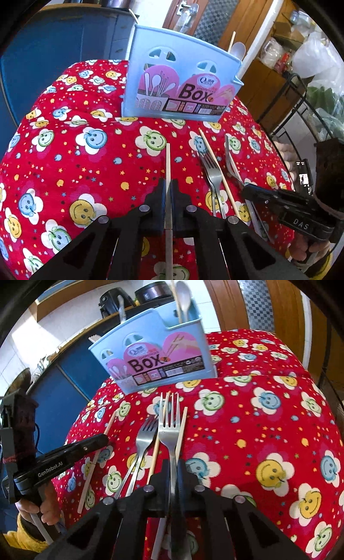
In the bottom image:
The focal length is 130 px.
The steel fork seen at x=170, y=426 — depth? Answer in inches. approximately 6 inches
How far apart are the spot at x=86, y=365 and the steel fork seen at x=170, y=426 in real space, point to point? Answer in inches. approximately 25 inches
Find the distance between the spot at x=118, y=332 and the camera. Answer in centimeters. approximately 14 centimeters
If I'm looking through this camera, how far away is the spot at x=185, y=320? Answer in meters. approximately 0.15 meters
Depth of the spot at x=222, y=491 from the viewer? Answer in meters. approximately 0.10 meters
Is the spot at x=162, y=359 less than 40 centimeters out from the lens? yes
